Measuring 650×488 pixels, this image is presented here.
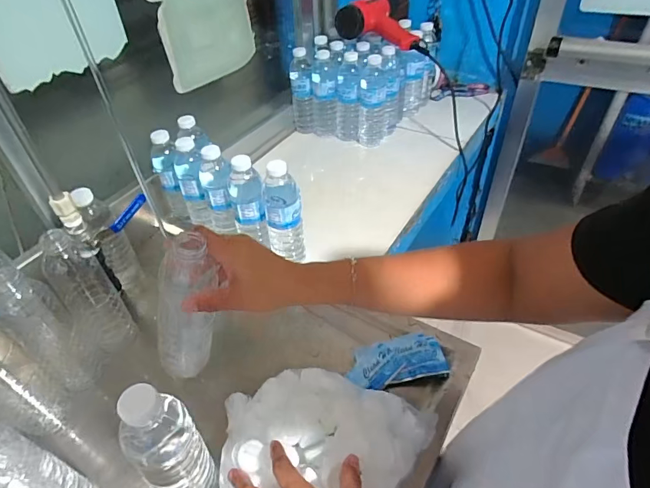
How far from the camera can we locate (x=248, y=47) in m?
0.88

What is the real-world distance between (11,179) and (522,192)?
7.414 ft

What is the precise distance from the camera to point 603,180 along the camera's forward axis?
83.30 inches

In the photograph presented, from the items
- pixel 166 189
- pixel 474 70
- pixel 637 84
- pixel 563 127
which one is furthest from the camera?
pixel 563 127

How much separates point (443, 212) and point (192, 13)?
999 mm

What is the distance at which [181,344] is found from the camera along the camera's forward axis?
1.595 ft

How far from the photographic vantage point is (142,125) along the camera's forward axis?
1057 mm

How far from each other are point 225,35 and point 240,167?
13.90 inches

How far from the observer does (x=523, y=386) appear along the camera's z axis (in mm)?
317

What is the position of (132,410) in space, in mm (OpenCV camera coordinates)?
(-151, 130, 311)

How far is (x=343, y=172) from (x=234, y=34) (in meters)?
0.41

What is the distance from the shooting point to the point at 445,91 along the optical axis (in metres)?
1.20

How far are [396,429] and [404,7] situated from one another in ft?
3.69

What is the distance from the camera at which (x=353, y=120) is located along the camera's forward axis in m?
1.04

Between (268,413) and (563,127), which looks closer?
(268,413)

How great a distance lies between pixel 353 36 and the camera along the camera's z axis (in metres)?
0.96

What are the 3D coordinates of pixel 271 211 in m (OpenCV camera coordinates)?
(-0.085, -0.050, 0.643)

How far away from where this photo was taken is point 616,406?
214 mm

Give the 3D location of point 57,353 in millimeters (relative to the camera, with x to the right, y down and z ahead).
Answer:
(-352, 144, 519)

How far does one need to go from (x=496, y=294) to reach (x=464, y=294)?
28 millimetres

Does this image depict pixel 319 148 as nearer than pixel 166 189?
No

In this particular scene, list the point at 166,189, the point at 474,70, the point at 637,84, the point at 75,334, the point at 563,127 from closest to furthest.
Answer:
1. the point at 75,334
2. the point at 166,189
3. the point at 637,84
4. the point at 474,70
5. the point at 563,127
